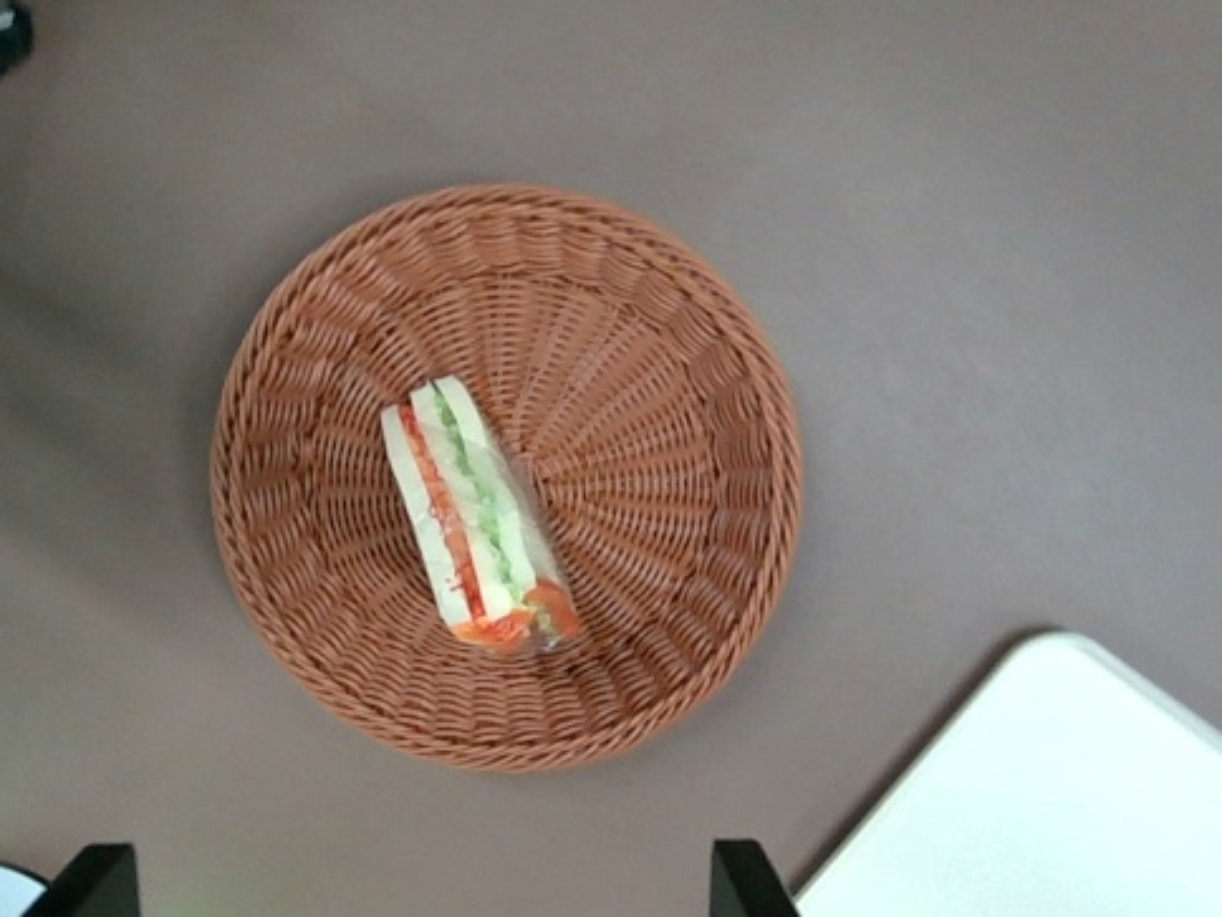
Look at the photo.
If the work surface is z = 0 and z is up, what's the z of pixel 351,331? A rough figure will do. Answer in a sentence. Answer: Its height is 2 cm.
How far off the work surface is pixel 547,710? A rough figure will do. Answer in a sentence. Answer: Its height is 4 cm.
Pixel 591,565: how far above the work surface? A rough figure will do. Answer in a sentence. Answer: Its height is 2 cm.
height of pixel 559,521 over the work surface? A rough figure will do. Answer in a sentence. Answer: It's 2 cm up.
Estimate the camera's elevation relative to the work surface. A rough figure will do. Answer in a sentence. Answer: It's 53 cm up.
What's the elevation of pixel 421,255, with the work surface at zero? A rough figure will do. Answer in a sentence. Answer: It's 4 cm up.
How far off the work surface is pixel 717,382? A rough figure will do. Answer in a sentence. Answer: Its height is 3 cm.
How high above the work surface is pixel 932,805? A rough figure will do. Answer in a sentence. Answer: Its height is 0 cm.
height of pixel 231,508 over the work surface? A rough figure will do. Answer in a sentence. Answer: It's 6 cm up.
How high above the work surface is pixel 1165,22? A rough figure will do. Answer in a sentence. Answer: It's 0 cm up.
